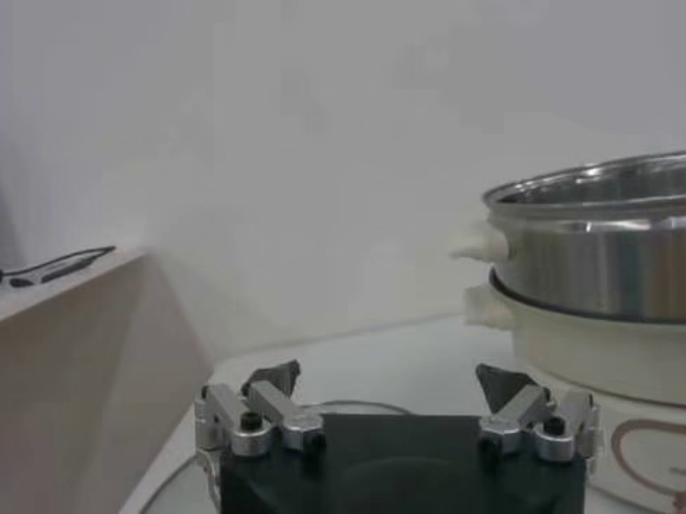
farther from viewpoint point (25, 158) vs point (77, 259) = point (25, 158)
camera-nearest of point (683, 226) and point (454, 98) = point (683, 226)
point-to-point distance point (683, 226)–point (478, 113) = 48.5 centimeters
